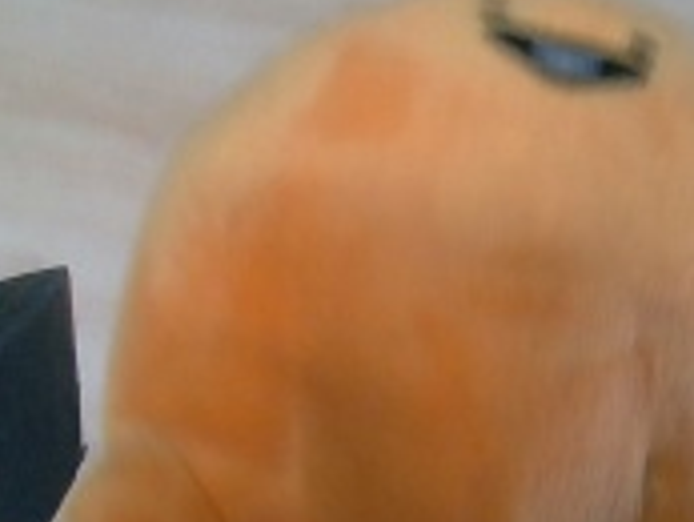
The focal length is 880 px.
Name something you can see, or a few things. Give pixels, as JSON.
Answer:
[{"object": "toy", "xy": [443, 403]}]

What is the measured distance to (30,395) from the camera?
87 mm

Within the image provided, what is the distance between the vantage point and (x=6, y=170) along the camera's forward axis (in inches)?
10.56

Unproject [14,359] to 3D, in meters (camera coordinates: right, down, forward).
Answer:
(-0.032, 0.009, 0.083)

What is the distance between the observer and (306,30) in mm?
292

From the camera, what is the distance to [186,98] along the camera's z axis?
27.9cm

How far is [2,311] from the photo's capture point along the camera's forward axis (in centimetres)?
8.6

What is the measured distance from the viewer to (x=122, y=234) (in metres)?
0.25

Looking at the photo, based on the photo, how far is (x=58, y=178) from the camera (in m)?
0.27

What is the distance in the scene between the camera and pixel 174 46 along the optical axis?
293mm
